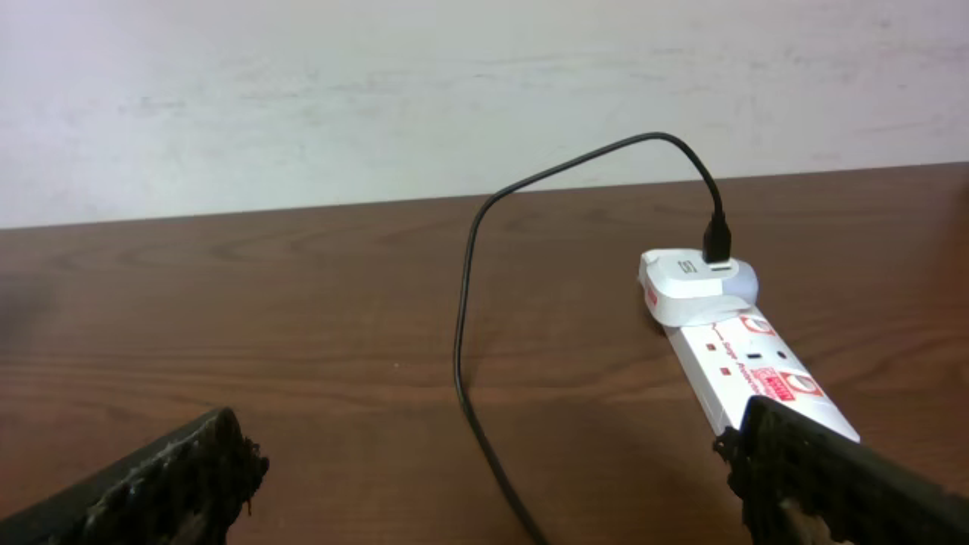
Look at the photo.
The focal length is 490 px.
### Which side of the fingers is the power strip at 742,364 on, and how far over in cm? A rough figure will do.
That's 16cm right.

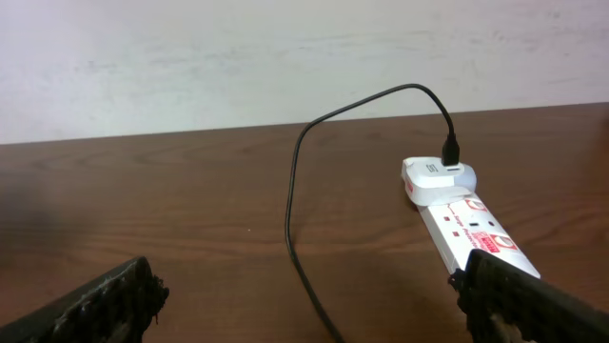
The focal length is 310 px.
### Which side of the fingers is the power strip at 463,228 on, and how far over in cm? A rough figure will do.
That's 16cm right.

